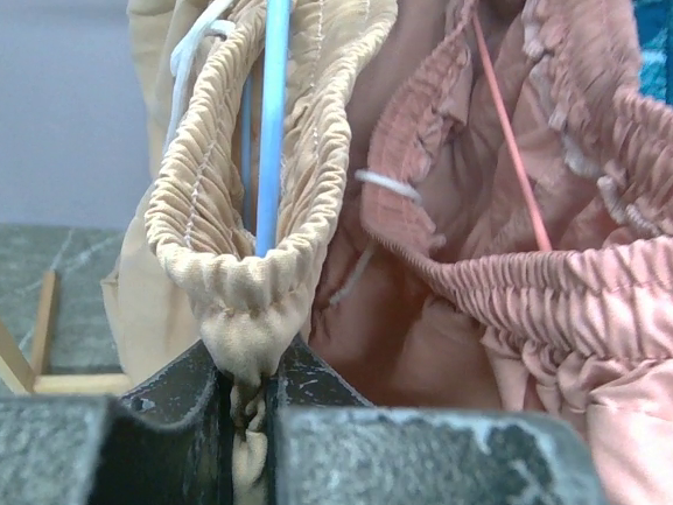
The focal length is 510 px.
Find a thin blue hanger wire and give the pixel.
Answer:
(271,112)

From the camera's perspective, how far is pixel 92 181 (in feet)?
1.779

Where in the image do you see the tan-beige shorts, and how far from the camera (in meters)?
(256, 286), 0.080 meters

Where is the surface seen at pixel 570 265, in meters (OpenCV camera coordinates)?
(0.059, 0.003, 0.135)

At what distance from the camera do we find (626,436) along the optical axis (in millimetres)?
122

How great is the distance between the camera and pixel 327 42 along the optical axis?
0.405 feet

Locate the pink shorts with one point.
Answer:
(607, 310)

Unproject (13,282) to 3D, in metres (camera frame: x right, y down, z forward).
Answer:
(-0.364, 0.034, 0.528)

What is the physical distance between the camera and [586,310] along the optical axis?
132mm

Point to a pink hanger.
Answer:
(509, 137)

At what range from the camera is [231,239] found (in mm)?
114

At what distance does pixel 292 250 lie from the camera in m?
0.083

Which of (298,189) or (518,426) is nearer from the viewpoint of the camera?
(518,426)

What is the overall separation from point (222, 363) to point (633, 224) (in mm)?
155

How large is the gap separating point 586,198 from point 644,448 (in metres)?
0.118

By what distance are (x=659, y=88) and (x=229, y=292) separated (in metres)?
0.276

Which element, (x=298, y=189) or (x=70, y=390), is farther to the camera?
(x=70, y=390)

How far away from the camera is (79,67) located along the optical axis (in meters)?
0.437

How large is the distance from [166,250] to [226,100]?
0.048m

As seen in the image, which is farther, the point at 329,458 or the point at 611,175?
the point at 611,175

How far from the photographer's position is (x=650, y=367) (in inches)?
4.88
